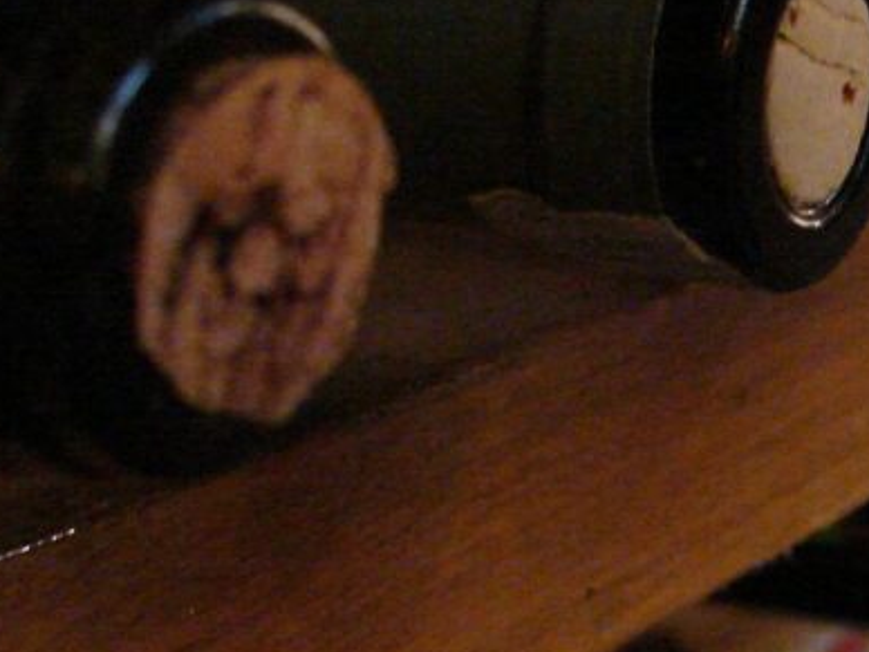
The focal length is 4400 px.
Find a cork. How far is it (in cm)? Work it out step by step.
Pixel: (258, 234)
Edges: (222, 413), (294, 54)
Span in the image = √((294 - 222)² + (413 - 54)²) = 366 px
Real span ≈ 2.2 cm
Distance = focal length · real span / span in the image = 4400 · 2.2 / 366 = 26.4 cm
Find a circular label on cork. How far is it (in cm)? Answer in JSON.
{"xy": [820, 90], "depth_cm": 33.3}
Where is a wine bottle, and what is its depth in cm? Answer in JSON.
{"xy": [464, 10], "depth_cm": 31.9}
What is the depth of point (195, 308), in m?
0.269
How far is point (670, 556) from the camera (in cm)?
39.4
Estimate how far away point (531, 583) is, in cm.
37.0
